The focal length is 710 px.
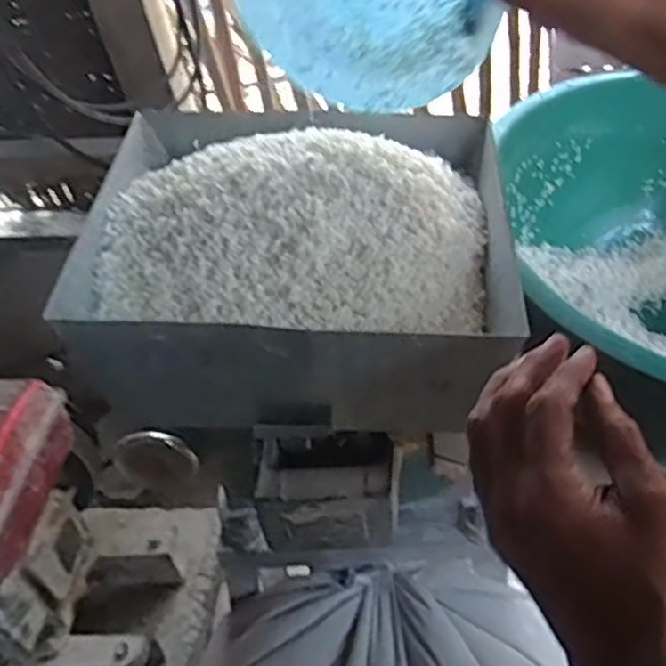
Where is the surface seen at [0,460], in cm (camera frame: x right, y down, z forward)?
(-39.3, 14.2, 98.2)

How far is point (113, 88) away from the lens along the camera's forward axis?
4.278 feet

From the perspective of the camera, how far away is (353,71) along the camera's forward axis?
1.459 ft

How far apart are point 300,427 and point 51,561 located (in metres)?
0.78

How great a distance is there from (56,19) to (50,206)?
42.0 cm

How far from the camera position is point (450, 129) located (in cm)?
55.3

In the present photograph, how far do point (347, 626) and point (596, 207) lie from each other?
0.56 meters

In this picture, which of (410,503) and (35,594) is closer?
(410,503)

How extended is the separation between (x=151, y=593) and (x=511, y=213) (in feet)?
3.07

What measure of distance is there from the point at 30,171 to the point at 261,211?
1159mm

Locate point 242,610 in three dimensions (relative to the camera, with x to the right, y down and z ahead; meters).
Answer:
(-0.101, 0.328, 0.976)

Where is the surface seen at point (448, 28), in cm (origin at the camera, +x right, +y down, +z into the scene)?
(7.0, -18.9, 41.1)

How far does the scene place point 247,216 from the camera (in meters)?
0.47

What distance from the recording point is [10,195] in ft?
4.93

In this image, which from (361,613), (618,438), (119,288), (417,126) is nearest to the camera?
(618,438)

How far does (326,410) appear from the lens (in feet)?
1.55

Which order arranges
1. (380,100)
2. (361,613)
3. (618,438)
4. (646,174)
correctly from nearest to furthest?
1. (618,438)
2. (380,100)
3. (646,174)
4. (361,613)

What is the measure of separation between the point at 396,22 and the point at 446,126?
13.8 centimetres

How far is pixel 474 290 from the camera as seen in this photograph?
0.48m

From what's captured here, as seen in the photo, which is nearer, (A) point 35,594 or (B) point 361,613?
(B) point 361,613

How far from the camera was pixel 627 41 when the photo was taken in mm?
331

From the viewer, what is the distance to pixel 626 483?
31.4 centimetres

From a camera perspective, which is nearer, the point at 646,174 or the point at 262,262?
the point at 262,262
